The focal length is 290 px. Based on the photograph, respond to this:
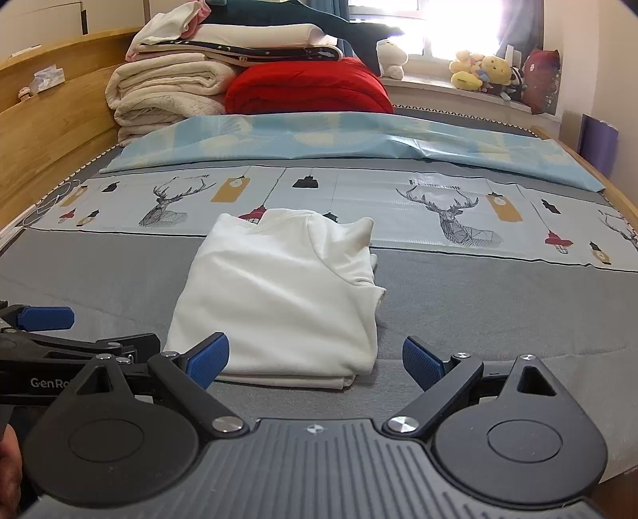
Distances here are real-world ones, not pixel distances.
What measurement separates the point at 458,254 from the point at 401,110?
3.430ft

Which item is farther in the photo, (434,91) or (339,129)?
(434,91)

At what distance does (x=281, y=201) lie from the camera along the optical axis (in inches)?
23.20

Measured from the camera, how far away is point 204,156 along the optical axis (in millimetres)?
796

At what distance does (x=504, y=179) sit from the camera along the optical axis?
0.66 m

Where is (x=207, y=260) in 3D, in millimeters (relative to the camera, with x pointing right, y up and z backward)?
(-137, 9, -368)

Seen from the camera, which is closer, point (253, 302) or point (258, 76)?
point (253, 302)

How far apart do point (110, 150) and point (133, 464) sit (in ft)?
4.85

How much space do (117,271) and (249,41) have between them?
0.92m

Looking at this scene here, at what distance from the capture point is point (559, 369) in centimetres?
26.7

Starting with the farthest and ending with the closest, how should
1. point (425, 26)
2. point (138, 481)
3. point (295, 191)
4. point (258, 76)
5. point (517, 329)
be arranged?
point (425, 26) > point (258, 76) > point (295, 191) > point (517, 329) > point (138, 481)

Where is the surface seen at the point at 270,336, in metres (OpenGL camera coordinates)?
(-0.047, -0.073, -0.311)

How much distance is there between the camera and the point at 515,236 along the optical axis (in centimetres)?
47.6

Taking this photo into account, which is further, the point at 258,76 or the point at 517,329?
the point at 258,76

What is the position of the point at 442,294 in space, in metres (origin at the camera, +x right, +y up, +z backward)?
(0.175, -0.036, -0.381)

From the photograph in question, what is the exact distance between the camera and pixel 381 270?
0.42 meters

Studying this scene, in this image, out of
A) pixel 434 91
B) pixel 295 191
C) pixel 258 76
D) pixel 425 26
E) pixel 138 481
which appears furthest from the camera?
pixel 425 26

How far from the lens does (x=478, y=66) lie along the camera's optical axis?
110.2 centimetres

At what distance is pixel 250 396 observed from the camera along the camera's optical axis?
28.2 centimetres

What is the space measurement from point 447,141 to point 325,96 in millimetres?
411

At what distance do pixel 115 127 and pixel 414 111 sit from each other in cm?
139.8

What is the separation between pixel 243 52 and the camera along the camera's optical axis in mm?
857

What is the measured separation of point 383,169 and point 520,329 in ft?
1.65
